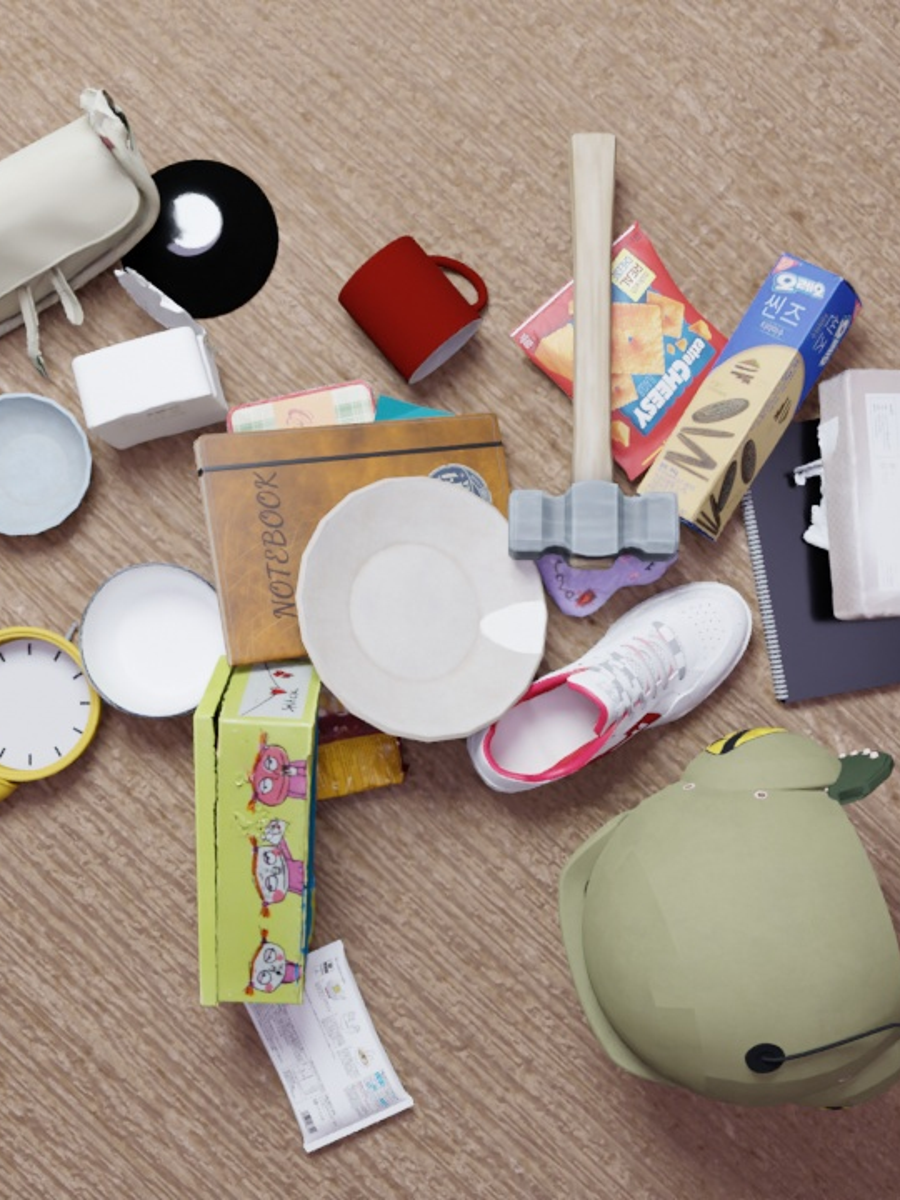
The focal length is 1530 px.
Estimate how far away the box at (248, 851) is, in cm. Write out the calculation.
Edges: (257, 663), (248, 1002)
Physical span ≈ 23.7 cm
Span in pixels = √((257 - 248)² + (1002 - 663)²) = 339 px
Depth = focal length × physical span / span in pixels = 1530 × 23.7 / 339 = 107.0 cm
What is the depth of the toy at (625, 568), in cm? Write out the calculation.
Edges: (545, 588), (676, 517)
Physical span ≈ 11.1 cm
Span in pixels = √((676 - 545)² + (588 - 517)²) = 149 px
Depth = focal length × physical span / span in pixels = 1530 × 11.1 / 149 = 114.0 cm
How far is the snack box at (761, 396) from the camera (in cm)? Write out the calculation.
Edges: (832, 271), (680, 517)
Physical span ≈ 21.2 cm
Span in pixels = √((832 - 680)² + (517 - 271)²) = 289 px
Depth = focal length × physical span / span in pixels = 1530 × 21.2 / 289 = 112.2 cm
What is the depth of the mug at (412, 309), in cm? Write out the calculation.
Edges: (376, 252), (461, 350)
Physical span ≈ 9.7 cm
Span in pixels = √((461 - 376)² + (350 - 252)²) = 130 px
Depth = focal length × physical span / span in pixels = 1530 × 9.7 / 130 = 114.2 cm
